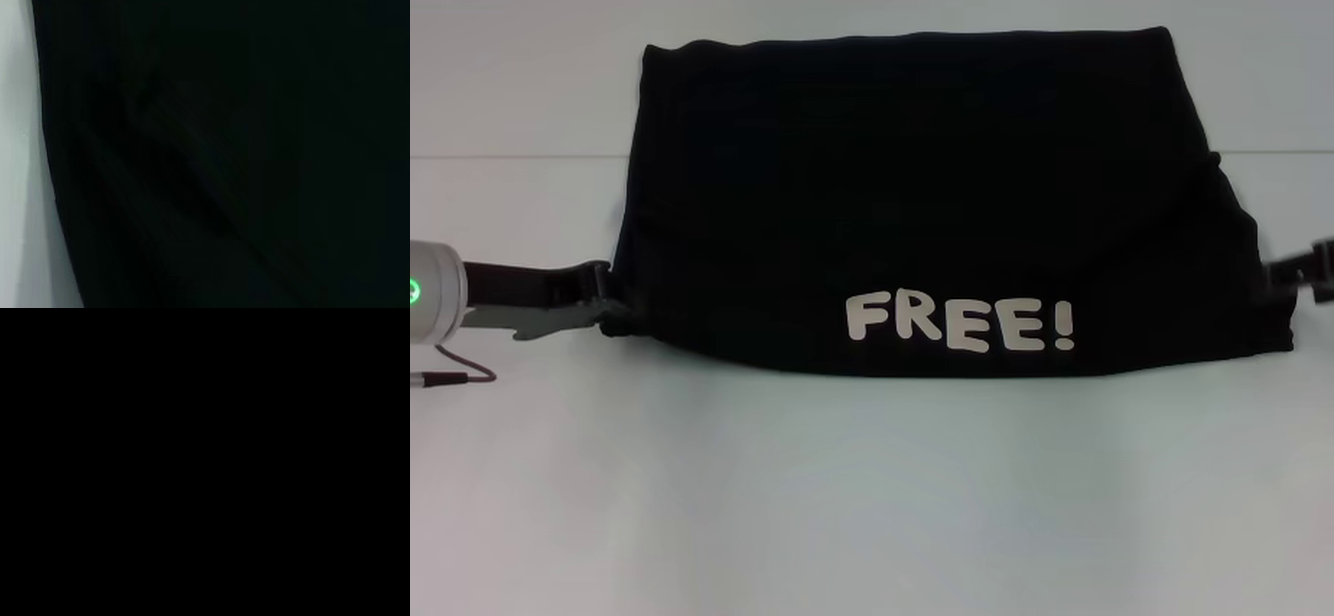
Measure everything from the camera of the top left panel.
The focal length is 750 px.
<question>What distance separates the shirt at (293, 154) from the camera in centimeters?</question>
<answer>33.3 cm.</answer>
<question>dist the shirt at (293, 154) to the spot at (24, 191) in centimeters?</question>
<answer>13.7 cm.</answer>
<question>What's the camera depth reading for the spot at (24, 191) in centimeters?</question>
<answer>23.7 cm.</answer>
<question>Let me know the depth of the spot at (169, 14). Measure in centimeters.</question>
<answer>31.9 cm.</answer>
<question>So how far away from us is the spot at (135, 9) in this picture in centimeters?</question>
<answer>30.1 cm.</answer>
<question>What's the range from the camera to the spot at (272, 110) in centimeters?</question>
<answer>33.8 cm.</answer>
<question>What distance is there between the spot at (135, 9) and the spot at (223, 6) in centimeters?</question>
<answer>6.5 cm.</answer>
